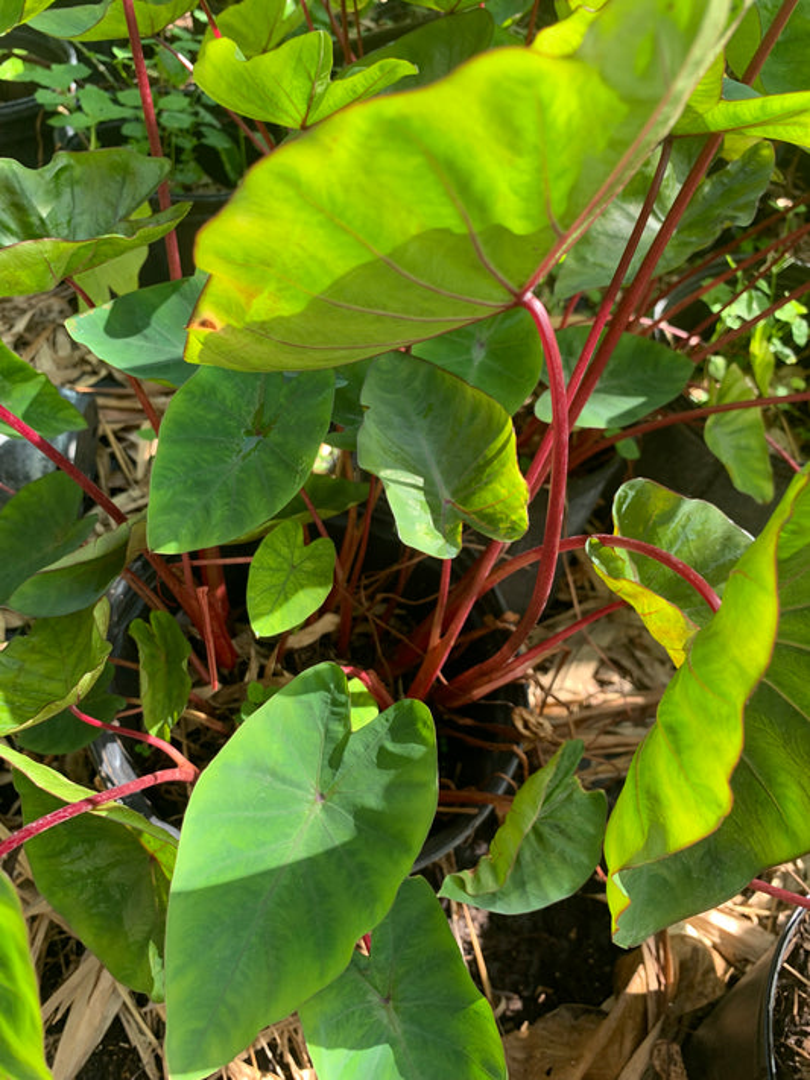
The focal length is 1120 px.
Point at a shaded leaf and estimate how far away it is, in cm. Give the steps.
Position in the image: (695, 222)
Edge pixels: (555, 283), (772, 157)
Apparent size = √((772 − 555)² + (283 − 157)²) = 251 px
Actual size ≈ 17.9 cm
Distance from the camera = focal length × actual size ÷ apparent size = 1120 × 17.9 ÷ 251 = 79.9 cm
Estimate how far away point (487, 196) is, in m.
0.45
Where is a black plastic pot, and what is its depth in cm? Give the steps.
Position in the image: (450, 729)
Edge pixels: (113, 650), (517, 757)
Apparent size = √((517 − 113)² + (757 − 650)²) = 418 px
Actual size ≈ 30.4 cm
Distance from the camera = focal length × actual size ÷ apparent size = 1120 × 30.4 ÷ 418 = 81.5 cm
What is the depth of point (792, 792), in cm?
54.2
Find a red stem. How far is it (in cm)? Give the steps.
Position in the image: (515, 666)
Edge pixels: (442, 704), (623, 603)
Apparent size = √((623 − 442)² + (704 − 603)²) = 207 px
Actual size ≈ 14.6 cm
Distance from the camera = focal length × actual size ÷ apparent size = 1120 × 14.6 ÷ 207 = 79.0 cm
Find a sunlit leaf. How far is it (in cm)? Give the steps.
Position in the image: (439, 456)
Edge pixels: (380, 357), (496, 538)
Apparent size = √((496 − 380)² + (538 − 357)²) = 215 px
Actual size ≈ 12.2 cm
Distance from the camera = focal length × actual size ÷ apparent size = 1120 × 12.2 ÷ 215 = 63.6 cm
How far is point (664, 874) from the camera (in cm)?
55.8
